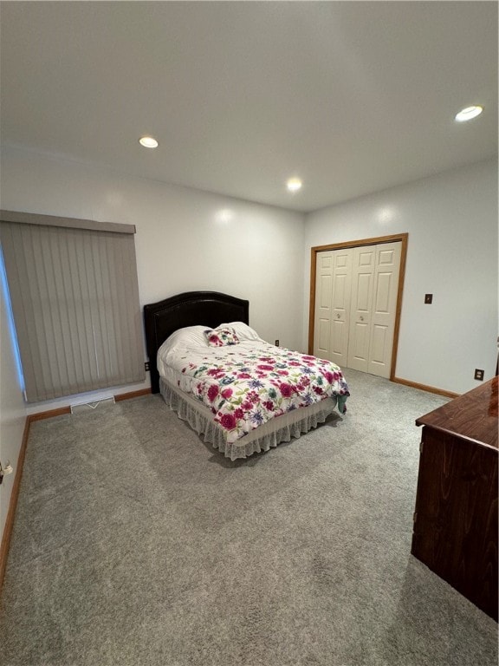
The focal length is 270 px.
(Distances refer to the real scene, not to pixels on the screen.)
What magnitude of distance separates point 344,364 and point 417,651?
3575 millimetres

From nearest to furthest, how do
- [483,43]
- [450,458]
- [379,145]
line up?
[450,458] < [483,43] < [379,145]

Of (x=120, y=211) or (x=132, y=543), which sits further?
(x=120, y=211)

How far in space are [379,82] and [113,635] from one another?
3.11 m

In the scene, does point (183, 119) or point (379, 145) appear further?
point (379, 145)

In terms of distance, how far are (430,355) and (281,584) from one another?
305cm

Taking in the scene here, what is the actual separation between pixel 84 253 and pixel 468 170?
4.12m

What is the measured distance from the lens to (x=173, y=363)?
2.79m

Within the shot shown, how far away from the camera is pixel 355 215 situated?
387 cm

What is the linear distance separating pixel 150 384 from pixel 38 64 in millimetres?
2885

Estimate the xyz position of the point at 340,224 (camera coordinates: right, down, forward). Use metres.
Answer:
(1.39, -1.67, 4.09)

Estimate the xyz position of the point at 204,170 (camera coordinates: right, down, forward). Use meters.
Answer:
(-0.49, -1.75, 2.88)

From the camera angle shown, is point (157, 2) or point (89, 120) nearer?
point (157, 2)

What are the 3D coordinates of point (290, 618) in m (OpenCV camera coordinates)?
(0.17, 1.16, 1.09)

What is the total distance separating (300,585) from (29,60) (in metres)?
3.03

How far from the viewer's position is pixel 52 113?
6.35 ft

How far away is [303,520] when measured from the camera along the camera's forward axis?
60.5 inches

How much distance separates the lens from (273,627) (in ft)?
3.47

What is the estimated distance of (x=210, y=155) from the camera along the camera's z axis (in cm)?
255

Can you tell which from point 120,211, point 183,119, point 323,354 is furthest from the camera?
point 323,354

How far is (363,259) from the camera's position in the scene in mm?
3861

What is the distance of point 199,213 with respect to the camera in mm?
3529

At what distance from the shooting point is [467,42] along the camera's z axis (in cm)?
139
